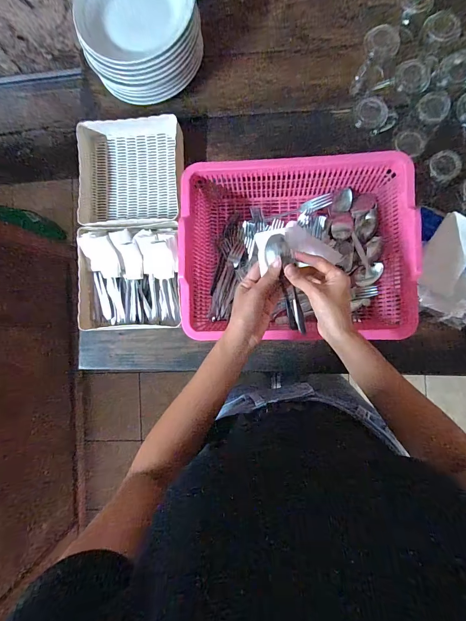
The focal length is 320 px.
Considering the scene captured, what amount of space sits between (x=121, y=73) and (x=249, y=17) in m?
0.307

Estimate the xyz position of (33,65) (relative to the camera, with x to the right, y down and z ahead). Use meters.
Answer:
(-0.792, -0.968, 1.252)

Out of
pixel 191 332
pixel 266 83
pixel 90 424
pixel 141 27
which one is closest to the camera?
pixel 191 332

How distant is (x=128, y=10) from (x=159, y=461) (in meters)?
0.782

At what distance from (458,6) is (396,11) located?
0.599 ft

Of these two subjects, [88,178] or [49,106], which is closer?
[88,178]

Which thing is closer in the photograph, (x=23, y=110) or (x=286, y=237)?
(x=286, y=237)

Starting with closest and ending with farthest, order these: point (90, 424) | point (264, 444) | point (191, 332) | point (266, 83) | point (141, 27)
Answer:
point (264, 444)
point (191, 332)
point (141, 27)
point (266, 83)
point (90, 424)

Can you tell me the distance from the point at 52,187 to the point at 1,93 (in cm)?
40.8

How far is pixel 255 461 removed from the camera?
392mm

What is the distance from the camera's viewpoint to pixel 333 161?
58.6cm

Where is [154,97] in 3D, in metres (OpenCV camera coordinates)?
(-0.164, -0.446, 0.662)

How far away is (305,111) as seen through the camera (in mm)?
652

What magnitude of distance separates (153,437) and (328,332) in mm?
259

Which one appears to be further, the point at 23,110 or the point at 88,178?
the point at 23,110

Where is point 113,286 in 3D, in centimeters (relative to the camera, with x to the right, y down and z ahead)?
(-24.9, -4.9, 65.8)

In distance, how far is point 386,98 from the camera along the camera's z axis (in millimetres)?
596

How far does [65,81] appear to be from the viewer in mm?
1336

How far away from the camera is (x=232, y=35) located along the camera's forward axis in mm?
690

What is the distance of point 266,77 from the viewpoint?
0.676 meters

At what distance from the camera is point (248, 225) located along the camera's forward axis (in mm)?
620

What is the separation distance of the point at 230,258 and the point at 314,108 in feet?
1.167

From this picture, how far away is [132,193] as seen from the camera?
69.2cm
